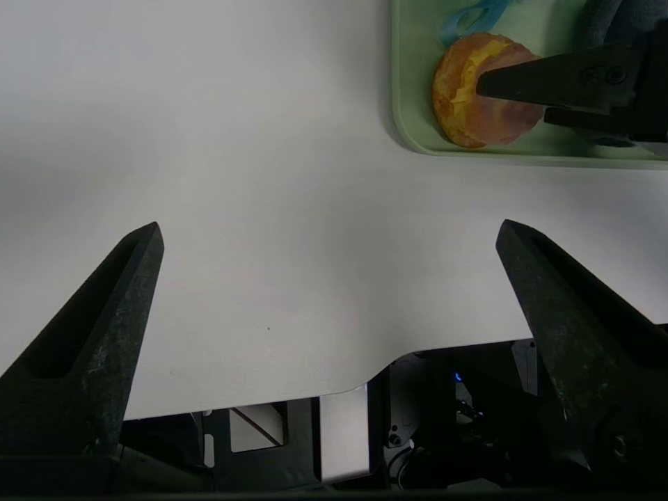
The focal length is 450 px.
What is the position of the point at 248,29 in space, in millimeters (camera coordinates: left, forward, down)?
(55, 282, -142)

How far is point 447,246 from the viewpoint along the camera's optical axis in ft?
1.13

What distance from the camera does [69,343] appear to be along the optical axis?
0.08 metres

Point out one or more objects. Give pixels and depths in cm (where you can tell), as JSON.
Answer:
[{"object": "bun", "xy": [472, 97], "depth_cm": 29.9}, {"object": "bath pouf", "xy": [469, 17]}]

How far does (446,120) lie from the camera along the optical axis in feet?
1.05

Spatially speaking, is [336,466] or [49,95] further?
[336,466]

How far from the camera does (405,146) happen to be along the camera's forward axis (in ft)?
1.07

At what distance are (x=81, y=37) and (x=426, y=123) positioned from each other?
0.23 meters

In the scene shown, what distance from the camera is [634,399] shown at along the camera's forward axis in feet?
0.26

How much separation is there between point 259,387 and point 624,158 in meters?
0.35

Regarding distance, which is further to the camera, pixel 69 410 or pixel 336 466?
pixel 336 466

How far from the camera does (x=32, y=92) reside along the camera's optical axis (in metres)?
0.24

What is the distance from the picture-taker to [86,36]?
25.0 cm

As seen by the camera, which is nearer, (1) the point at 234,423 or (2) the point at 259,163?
(2) the point at 259,163

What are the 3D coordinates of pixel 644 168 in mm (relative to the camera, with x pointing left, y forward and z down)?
(-266, 408, -70)

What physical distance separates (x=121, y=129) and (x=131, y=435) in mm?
193

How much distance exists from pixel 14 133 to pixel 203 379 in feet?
0.61

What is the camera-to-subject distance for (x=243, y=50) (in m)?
0.28
